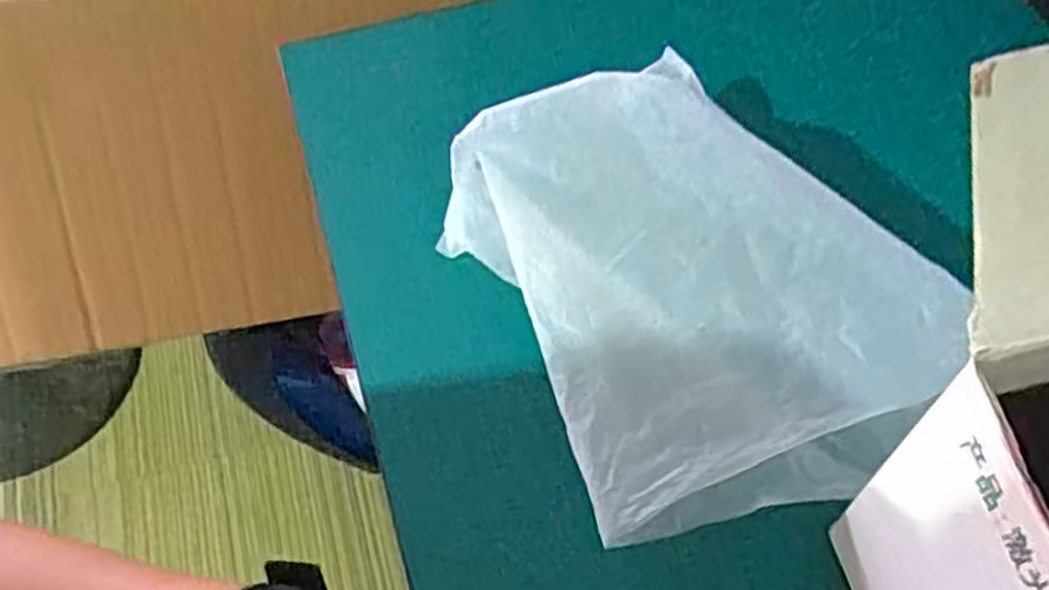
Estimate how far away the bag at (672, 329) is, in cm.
36.5
